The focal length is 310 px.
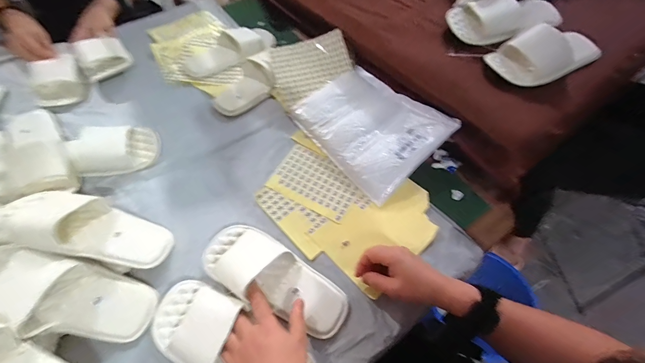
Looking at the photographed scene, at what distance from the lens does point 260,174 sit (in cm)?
58.2

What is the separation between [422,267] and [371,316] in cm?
10.7

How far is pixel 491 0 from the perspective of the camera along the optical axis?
65.2 cm

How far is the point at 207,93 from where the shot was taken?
0.673 metres

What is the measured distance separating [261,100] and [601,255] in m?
1.473

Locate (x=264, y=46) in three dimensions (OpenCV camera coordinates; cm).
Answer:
(-14.4, -33.5, 76.2)

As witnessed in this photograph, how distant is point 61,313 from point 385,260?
44.4cm

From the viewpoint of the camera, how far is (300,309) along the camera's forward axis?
0.420 m

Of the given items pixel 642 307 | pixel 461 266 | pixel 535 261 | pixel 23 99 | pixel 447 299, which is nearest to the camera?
pixel 447 299

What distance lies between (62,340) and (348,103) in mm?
595

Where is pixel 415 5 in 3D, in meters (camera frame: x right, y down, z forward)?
(0.210, -0.397, 0.691)

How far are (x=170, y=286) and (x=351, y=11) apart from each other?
65.5cm

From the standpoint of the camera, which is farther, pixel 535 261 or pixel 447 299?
pixel 535 261

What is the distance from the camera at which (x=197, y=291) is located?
452 mm

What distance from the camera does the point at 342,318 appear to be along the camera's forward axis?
17.56 inches

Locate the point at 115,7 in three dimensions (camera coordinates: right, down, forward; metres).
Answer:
(-0.557, -0.467, 0.824)

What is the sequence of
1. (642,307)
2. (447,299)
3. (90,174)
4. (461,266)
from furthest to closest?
(642,307)
(90,174)
(461,266)
(447,299)

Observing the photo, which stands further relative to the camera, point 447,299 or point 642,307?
point 642,307

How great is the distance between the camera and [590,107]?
71.1 cm

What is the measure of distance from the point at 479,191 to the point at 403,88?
24.9cm

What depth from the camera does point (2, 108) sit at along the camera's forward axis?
0.632m

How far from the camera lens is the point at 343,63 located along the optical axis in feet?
2.239

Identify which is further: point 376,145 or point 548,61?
point 548,61
